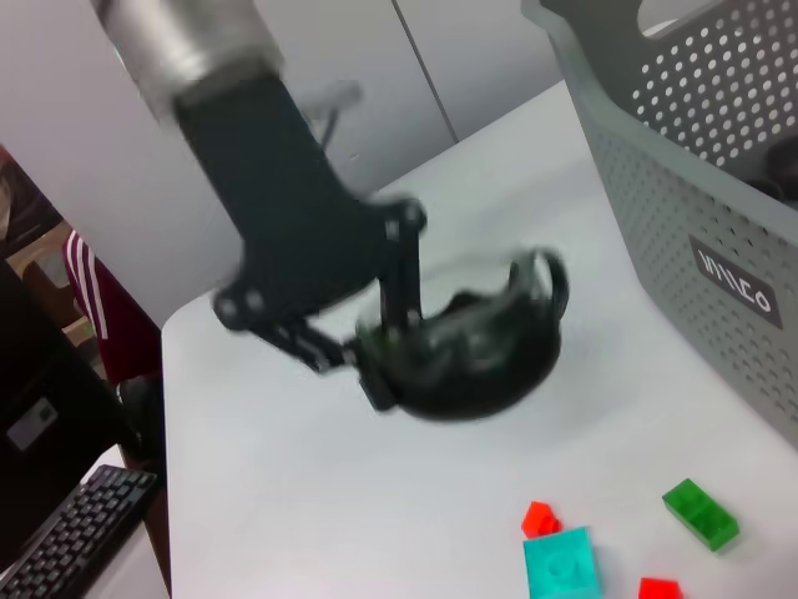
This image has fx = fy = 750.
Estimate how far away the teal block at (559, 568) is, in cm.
34.7
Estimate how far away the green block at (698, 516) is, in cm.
33.3
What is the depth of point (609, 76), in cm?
43.2
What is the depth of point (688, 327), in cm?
40.0
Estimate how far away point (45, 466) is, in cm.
76.9
